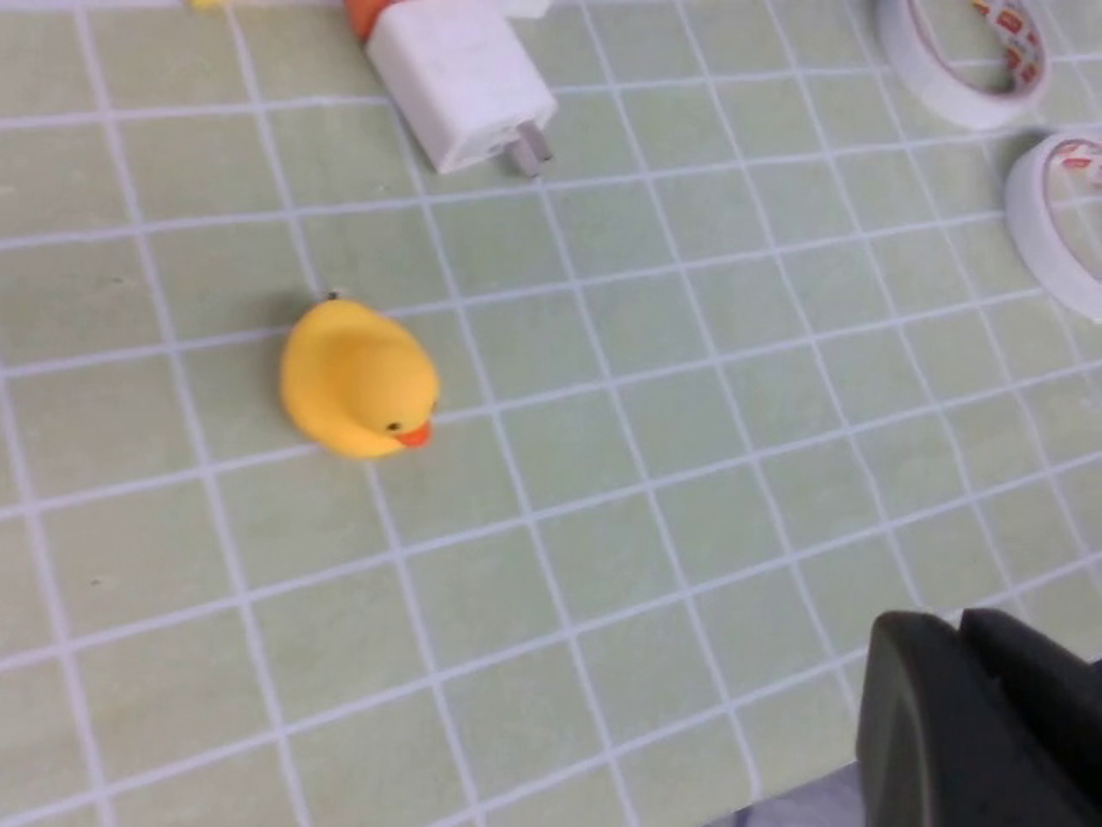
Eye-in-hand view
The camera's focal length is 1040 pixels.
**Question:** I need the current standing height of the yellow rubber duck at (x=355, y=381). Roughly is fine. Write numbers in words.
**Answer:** four centimetres

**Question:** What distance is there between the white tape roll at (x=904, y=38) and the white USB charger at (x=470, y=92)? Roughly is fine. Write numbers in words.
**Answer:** twenty-three centimetres

